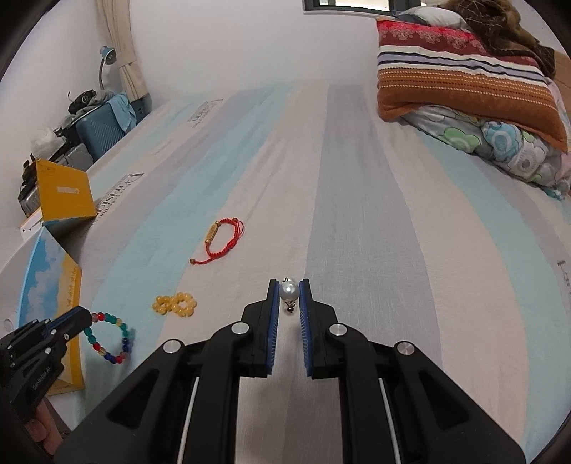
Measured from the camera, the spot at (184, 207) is 358 mm away.
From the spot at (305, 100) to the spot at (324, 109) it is 119 mm.
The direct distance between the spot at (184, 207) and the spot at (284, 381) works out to 321 mm.
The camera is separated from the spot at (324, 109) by 671 mm.
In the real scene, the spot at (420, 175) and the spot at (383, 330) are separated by 337 mm, point to point.
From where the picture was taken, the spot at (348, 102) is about 704 mm away.
